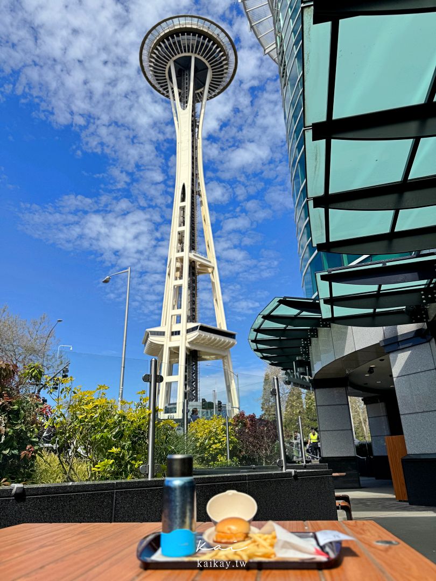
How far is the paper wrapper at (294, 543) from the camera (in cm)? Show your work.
Edge pixels: (261, 527), (325, 560)
Real span ≈ 19.0 cm
Span in pixels = √((325 − 261)² + (560 − 527)²) = 72 px
Focal length ≈ 390 px
Distance = focal length × real span ÷ span in pixels = 390 × 19.0 ÷ 72 = 102.9 cm
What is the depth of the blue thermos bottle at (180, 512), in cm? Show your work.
Edge pixels: (178, 454), (178, 557)
Real span ≈ 29.0 cm
Span in pixels = 557 − 454 = 103 px
Distance = focal length × real span ÷ span in pixels = 390 × 29.0 ÷ 103 = 109.8 cm
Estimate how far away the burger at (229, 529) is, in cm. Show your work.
Edge pixels: (214, 530), (249, 530)
Real span ≈ 10.2 cm
Span in pixels = 249 − 214 = 35 px
Distance = focal length × real span ÷ span in pixels = 390 × 10.2 ÷ 35 = 113.7 cm
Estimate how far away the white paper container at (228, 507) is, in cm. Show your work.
Edge pixels: (206, 508), (257, 504)
Real span ≈ 16.2 cm
Span in pixels = √((257 − 206)² + (508 − 504)²) = 51 px
Distance = focal length × real span ÷ span in pixels = 390 × 16.2 ÷ 51 = 123.9 cm
